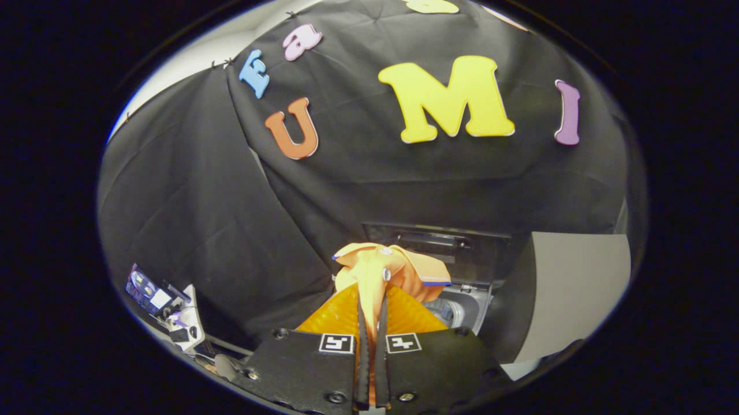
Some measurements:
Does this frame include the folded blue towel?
no
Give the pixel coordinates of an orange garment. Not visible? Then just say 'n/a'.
(387, 269)
